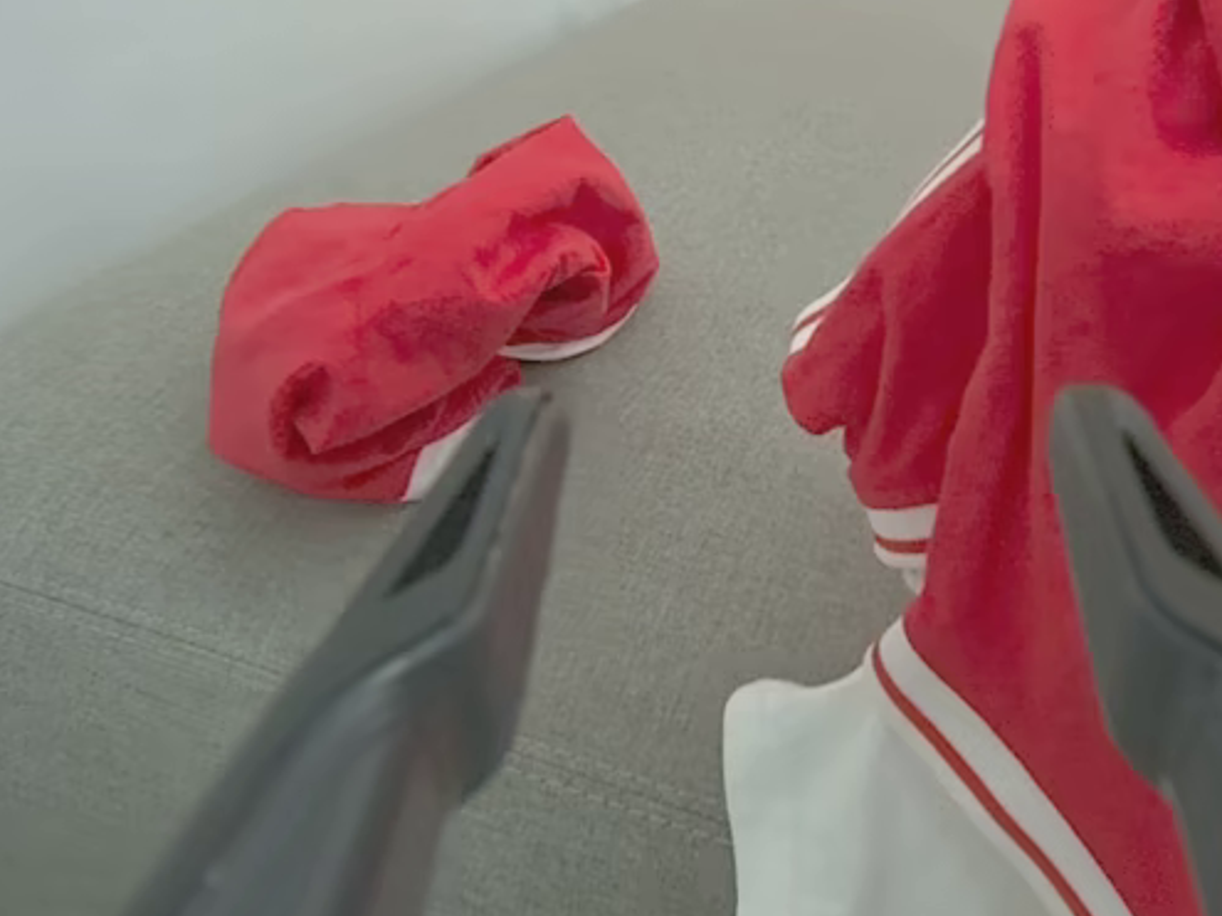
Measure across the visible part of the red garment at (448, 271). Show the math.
Physical size ≈ 15.9 cm
Edge pixels: (224, 457), (597, 149)
Apparent size = √((597 - 224)² + (457 - 149)²) = 484 px
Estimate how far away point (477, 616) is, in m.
0.085
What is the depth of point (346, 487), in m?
0.388
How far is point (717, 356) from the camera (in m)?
0.471
